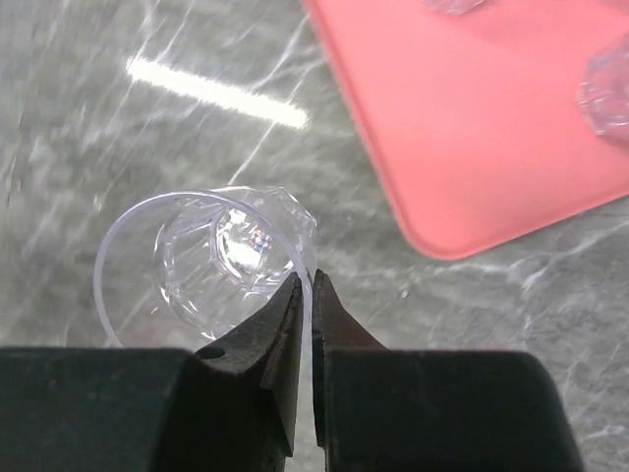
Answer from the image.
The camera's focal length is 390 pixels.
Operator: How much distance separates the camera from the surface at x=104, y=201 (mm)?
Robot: 313
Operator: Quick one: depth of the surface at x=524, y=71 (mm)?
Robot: 250
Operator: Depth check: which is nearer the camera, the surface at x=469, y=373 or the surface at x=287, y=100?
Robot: surface at x=469, y=373
